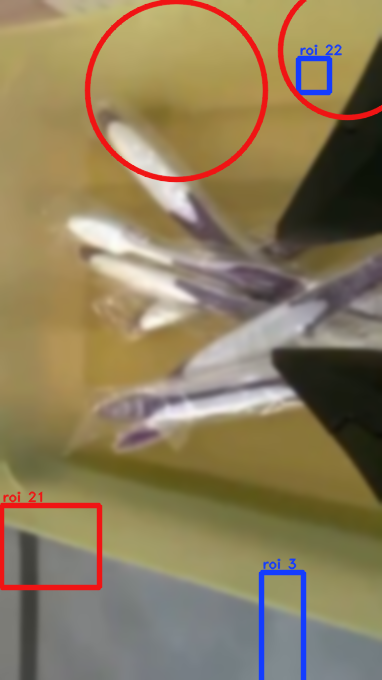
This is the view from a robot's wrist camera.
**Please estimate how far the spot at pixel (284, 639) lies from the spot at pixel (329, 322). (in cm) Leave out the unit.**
122.6

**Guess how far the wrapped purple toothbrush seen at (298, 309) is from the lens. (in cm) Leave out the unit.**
16.2

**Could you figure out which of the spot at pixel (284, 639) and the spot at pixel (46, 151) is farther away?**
spot at pixel (284, 639)

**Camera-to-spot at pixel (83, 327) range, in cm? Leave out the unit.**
23.2

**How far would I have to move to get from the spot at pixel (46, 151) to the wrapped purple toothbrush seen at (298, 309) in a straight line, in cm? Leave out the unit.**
13.2

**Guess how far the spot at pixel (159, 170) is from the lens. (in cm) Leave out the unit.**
19.8

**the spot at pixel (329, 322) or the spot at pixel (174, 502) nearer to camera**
spot at pixel (329, 322)

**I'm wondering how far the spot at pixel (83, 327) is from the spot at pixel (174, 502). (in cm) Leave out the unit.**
9.2

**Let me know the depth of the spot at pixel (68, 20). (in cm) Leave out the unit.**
15.3

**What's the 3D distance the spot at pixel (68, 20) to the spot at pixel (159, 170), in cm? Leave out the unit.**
6.1

